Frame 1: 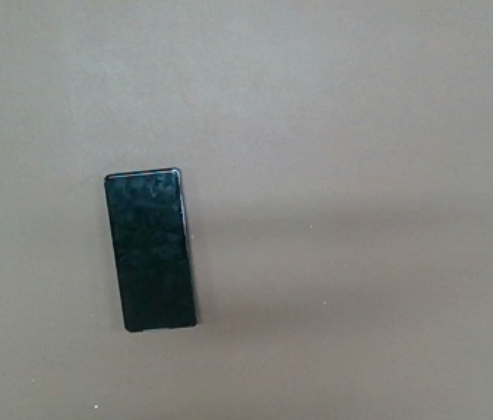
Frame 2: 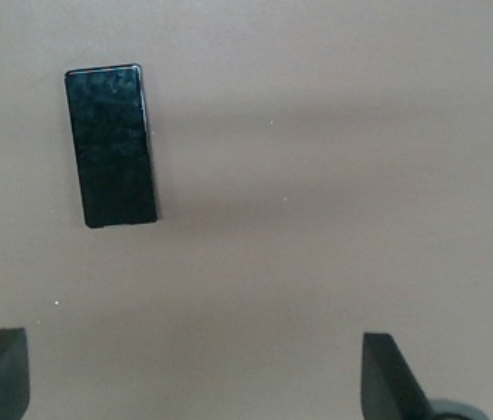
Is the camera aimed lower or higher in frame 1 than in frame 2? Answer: higher
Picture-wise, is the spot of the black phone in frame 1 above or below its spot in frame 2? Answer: below
